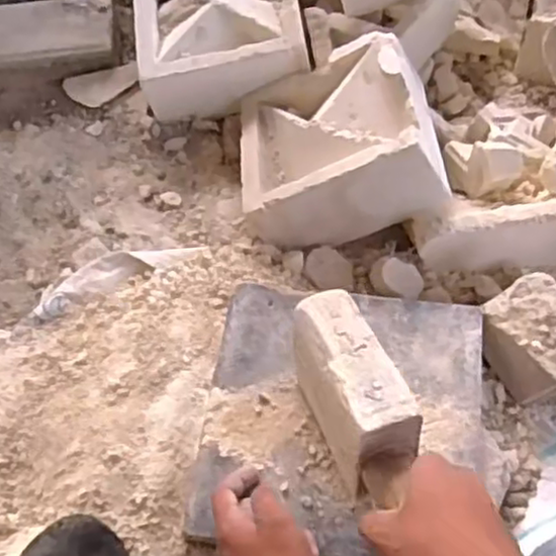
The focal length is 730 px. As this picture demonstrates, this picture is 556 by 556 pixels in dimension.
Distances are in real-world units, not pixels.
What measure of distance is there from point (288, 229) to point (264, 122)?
15.6 centimetres

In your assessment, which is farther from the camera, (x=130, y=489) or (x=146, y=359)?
(x=146, y=359)

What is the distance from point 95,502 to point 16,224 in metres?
0.377

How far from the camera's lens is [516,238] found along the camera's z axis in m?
0.754

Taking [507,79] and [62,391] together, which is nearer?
[62,391]

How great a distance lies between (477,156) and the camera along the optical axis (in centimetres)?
79.9

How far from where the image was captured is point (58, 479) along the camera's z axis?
0.646 metres

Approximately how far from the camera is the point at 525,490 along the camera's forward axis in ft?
2.255

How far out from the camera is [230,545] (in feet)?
1.807

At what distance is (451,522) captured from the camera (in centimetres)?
45.4

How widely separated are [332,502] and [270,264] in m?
0.268

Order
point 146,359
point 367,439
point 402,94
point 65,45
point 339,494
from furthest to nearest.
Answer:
point 65,45, point 402,94, point 146,359, point 339,494, point 367,439

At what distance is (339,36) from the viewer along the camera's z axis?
91.1 centimetres

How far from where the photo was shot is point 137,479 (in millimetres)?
637

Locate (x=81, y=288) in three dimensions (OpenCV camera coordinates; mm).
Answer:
(-209, 11, 778)

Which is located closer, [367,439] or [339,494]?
[367,439]

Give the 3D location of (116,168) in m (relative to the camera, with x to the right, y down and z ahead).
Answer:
(-0.199, -0.135, 0.899)

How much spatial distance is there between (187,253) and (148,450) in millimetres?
246

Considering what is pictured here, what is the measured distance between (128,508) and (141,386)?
109 millimetres

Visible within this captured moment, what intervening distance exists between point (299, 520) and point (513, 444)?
0.226m

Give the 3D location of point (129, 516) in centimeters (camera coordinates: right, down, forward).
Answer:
(-12.5, 20.1, 62.6)

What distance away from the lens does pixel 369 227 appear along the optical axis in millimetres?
779

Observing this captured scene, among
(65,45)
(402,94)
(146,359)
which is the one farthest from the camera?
(65,45)
